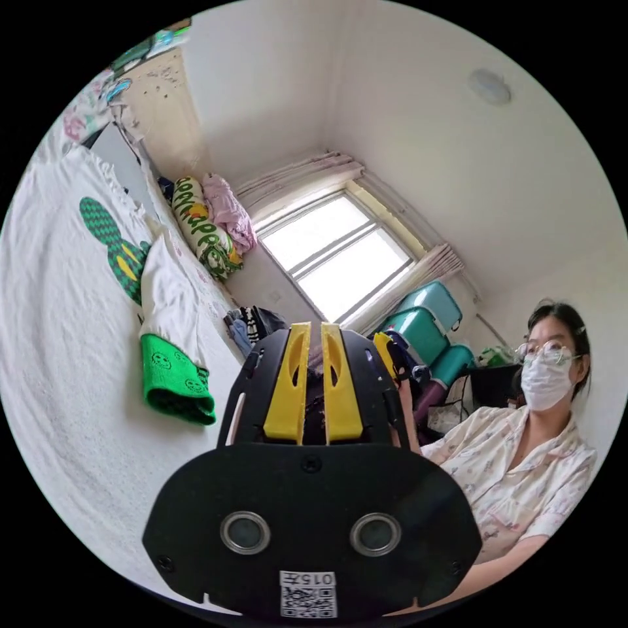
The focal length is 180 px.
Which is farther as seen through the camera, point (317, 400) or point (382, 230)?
point (382, 230)

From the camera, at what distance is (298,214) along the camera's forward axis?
237.9 centimetres

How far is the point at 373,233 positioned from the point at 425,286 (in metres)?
1.338

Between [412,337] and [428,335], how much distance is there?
5.71 inches

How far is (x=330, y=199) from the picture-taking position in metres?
2.502

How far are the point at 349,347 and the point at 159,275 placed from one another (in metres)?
0.451

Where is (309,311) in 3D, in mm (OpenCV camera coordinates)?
(-59, -84, 1862)

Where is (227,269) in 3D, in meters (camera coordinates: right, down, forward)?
(-0.881, -0.503, 1.686)

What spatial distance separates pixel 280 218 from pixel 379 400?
2.674m

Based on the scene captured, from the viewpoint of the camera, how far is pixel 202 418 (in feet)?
0.634

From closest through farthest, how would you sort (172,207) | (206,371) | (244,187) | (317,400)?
(206,371)
(317,400)
(172,207)
(244,187)

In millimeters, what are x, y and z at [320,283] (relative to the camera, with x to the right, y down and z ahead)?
(65, -444, 2213)

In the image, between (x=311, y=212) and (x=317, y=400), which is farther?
(x=311, y=212)

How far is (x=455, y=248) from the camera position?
2070 millimetres

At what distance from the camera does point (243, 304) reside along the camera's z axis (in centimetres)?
179.5

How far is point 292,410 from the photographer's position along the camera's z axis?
0.223 feet

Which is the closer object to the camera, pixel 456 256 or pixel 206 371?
pixel 206 371

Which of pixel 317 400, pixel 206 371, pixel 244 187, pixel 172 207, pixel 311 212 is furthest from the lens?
pixel 311 212

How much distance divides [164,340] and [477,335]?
9.792ft

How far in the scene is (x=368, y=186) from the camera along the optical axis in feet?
7.782

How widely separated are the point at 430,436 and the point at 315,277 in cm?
196.4

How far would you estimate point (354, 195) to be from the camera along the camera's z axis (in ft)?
8.445

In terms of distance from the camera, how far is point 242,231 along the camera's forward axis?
1.491 metres
